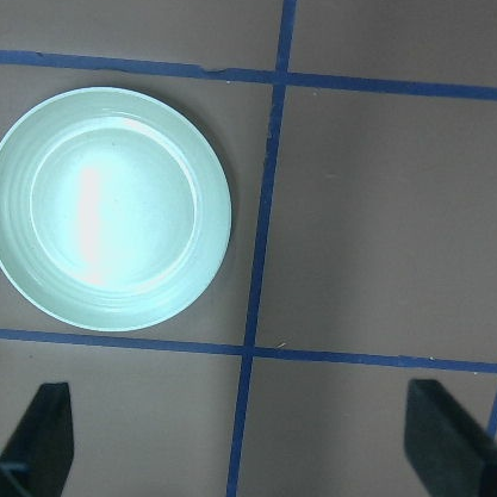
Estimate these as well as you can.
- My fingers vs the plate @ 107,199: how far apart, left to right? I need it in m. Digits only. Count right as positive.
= -0.093
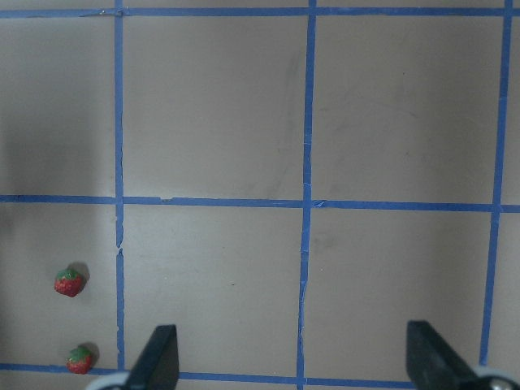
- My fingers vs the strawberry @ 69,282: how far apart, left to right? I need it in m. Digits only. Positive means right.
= -0.258
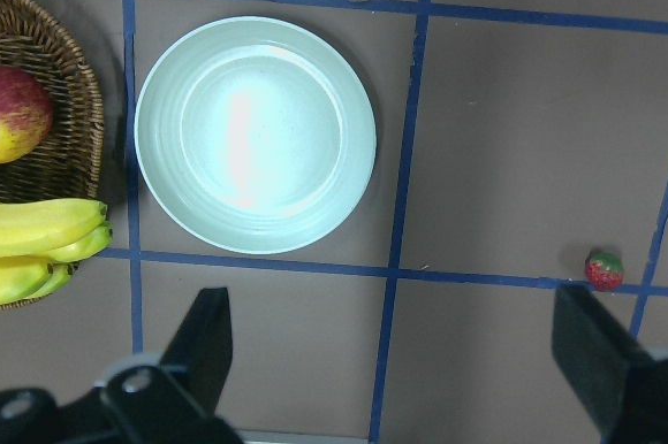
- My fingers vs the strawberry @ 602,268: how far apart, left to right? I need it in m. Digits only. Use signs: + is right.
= +0.202
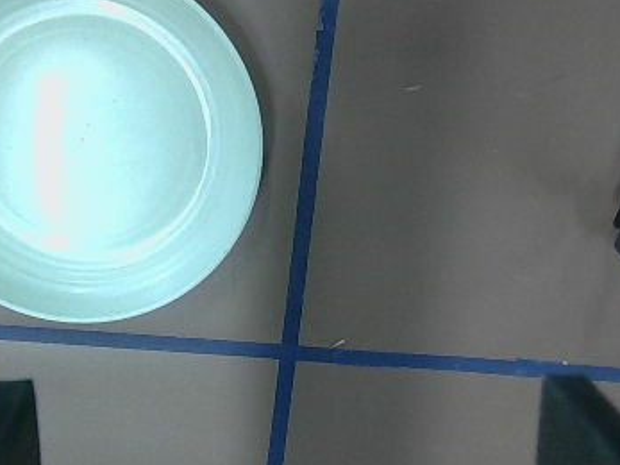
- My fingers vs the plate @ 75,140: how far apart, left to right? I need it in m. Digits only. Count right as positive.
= -0.101
